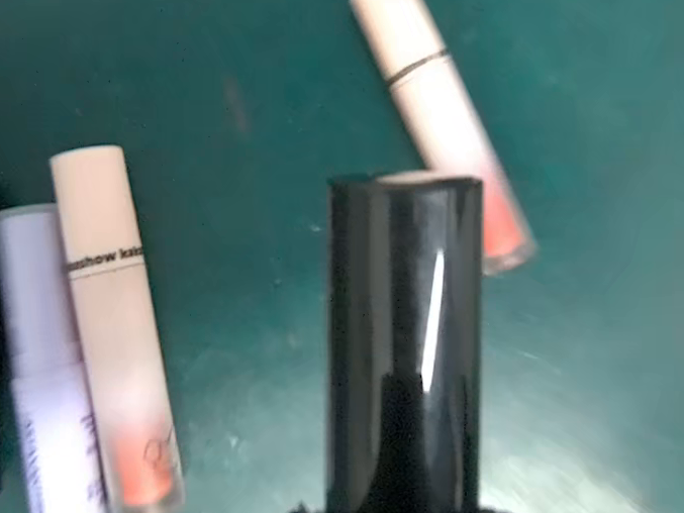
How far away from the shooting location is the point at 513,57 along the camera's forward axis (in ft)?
0.725

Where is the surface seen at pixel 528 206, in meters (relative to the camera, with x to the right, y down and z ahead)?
(0.063, -0.016, 0.221)

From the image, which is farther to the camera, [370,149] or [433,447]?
[370,149]

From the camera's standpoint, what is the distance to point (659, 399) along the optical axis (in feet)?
0.745

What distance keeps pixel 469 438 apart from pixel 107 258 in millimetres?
132

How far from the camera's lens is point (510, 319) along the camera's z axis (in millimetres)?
220

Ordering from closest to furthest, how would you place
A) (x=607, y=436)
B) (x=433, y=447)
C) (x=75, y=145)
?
(x=433, y=447) < (x=75, y=145) < (x=607, y=436)

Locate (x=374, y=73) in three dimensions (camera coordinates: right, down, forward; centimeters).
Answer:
(1.1, -5.6, 21.4)

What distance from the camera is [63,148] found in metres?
0.201

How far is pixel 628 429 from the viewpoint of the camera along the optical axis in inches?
8.87

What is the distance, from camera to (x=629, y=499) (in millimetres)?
225

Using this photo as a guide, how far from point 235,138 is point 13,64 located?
0.065 m

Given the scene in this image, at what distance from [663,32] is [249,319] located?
6.76 inches

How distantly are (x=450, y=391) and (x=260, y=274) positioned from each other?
0.135 meters

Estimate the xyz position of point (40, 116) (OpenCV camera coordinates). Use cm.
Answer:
(-8.5, -3.9, 20.0)

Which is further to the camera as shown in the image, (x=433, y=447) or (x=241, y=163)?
(x=241, y=163)

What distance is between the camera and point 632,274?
226mm

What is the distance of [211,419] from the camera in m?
0.206

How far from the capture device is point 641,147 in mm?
227

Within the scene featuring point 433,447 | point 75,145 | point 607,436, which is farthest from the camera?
point 607,436

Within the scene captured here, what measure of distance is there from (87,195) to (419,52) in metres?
0.102

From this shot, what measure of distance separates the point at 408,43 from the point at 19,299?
12.6 centimetres
